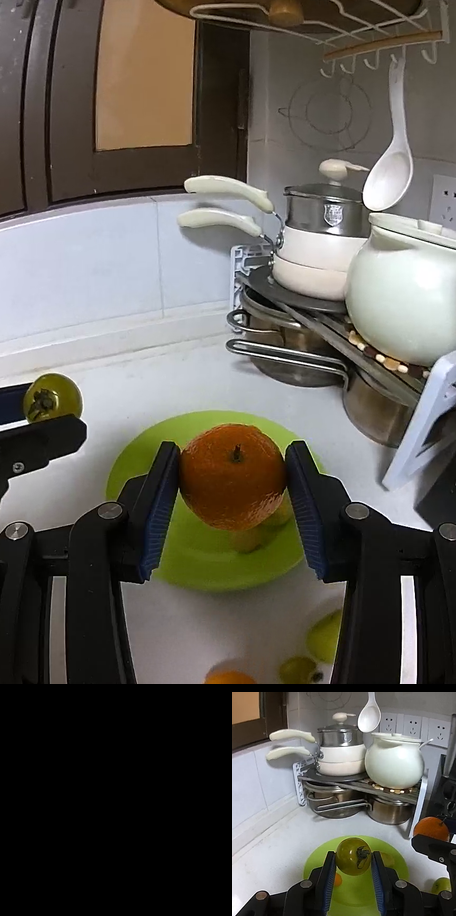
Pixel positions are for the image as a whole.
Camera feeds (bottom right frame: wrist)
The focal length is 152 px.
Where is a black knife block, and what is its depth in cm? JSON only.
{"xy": [451, 795], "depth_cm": 28.5}
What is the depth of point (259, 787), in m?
0.386
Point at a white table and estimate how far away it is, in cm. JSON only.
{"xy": [256, 859], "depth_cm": 33.1}
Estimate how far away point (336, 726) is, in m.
0.387
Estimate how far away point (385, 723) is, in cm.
44.6
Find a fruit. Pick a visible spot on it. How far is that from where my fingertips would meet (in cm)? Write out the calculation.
Where the fingertips would meet: at (353, 856), depth ~ 13.1 cm
Fruit: at (354, 856), depth ~ 10.4 cm
Forward = object depth - fingertip depth = 10.4 - 13.1 = -2.7 cm
Right of the fingertips ~ 0.1 cm
Down from the fingertips ~ -0.7 cm
Total distance = sqrt(forward**2 + right**2 + down**2) = sqrt((-2.7)**2 + 0.1**2 + (-0.7)**2) = 2.8 cm
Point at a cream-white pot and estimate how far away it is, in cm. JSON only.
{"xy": [393, 761], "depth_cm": 30.8}
